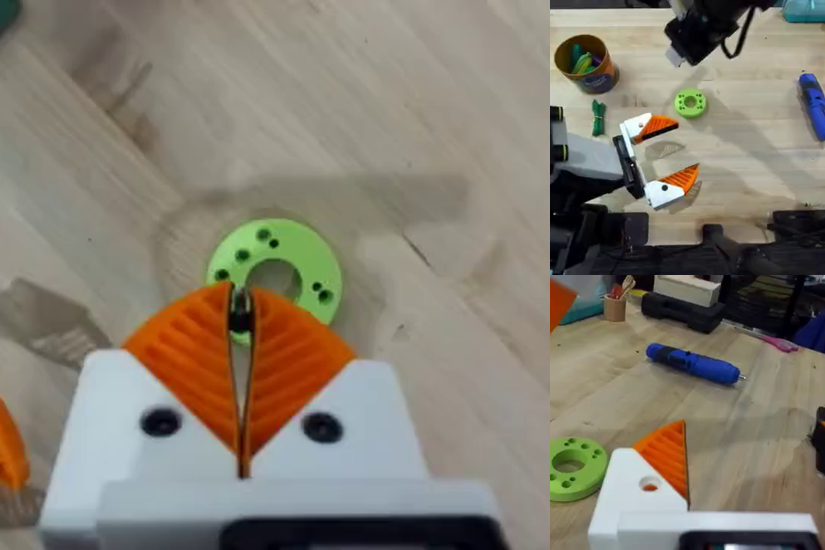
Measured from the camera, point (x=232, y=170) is 14.8 in away.
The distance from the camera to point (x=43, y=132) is 14.4 in.
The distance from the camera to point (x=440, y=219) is 15.4 in.
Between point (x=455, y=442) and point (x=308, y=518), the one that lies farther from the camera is point (x=455, y=442).
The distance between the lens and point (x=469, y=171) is 15.2 in.
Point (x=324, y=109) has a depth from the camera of 14.7 in.
